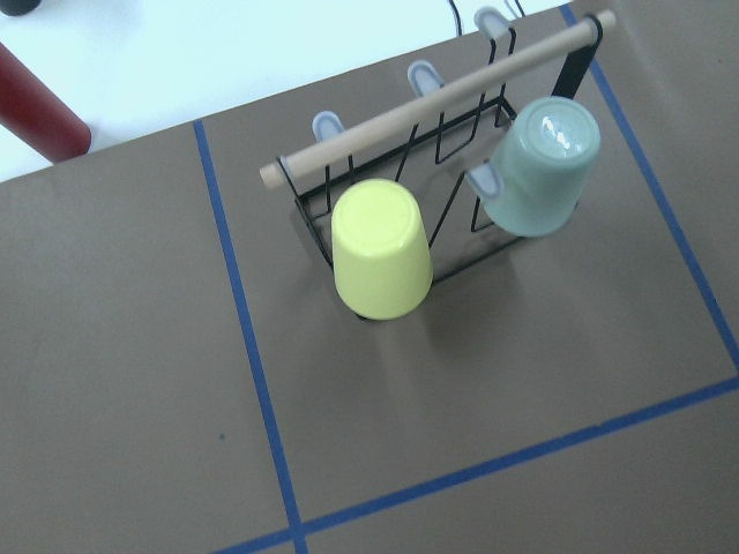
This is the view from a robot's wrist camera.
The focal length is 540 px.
- Which lies at the greater depth: the surface at (84, 337) or the surface at (24, 147)?
- The surface at (24, 147).
- What's the camera's distance to the surface at (695, 39) in millimeters?
- 541 millimetres.
- Depth of the surface at (674, 106) from the viewer in millimeters?
- 524 millimetres.
- Need depth of the surface at (185, 360) from the camera. (in millimeters)
- 490 millimetres.
- Give me the depth of the surface at (693, 172). (in millimeters)
- 506 millimetres.
- Looking at this photo, what's the depth of the surface at (596, 176) in millimeters?
- 511 millimetres.
